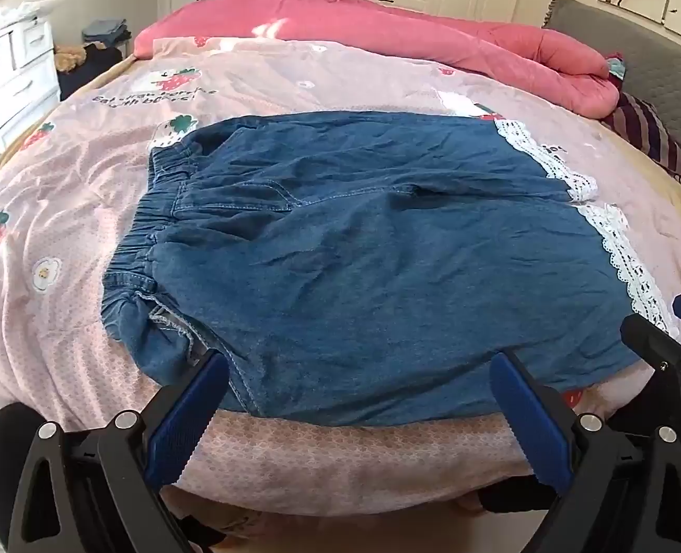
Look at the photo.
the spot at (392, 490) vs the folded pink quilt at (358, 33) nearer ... the spot at (392, 490)
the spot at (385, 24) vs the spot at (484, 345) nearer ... the spot at (484, 345)
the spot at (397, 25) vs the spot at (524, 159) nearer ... the spot at (524, 159)
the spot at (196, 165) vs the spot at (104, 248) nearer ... the spot at (104, 248)
